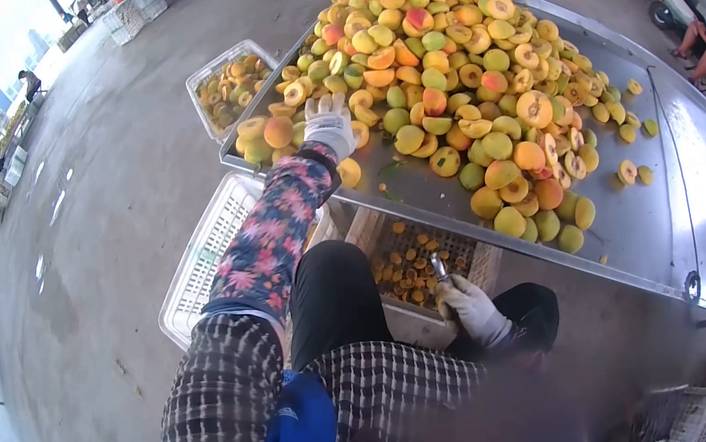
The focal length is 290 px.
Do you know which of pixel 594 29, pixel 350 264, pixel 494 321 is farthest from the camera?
pixel 594 29

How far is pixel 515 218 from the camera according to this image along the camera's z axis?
45.6 cm

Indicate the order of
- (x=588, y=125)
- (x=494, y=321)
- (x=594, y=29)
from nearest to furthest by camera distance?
(x=494, y=321) → (x=588, y=125) → (x=594, y=29)

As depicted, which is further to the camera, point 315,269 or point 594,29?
point 594,29

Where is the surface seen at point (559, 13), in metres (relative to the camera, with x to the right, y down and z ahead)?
(0.881, -0.884, 0.746)

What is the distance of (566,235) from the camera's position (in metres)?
0.457

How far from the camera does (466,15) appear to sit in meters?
0.539

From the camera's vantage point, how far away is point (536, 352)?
1.056 feet

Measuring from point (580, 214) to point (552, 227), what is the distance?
0.230 ft

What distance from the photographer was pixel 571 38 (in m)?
0.682

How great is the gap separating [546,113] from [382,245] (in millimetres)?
637

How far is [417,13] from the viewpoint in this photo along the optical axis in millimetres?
543

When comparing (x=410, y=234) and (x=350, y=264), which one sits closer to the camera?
(x=350, y=264)

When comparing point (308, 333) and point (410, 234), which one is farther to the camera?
point (410, 234)

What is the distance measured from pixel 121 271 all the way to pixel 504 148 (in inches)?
58.67

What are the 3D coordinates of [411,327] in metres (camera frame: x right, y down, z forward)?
(0.172, 0.323, 0.816)

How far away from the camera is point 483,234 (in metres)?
0.446

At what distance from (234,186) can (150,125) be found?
3.624 feet

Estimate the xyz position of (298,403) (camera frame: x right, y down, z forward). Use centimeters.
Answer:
(-5.2, 17.1, 22.9)

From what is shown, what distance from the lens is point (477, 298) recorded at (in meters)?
0.387

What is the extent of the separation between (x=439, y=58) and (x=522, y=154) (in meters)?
0.286

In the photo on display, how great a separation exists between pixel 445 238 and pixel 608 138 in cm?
60.1

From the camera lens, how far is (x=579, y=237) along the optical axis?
44.2 cm
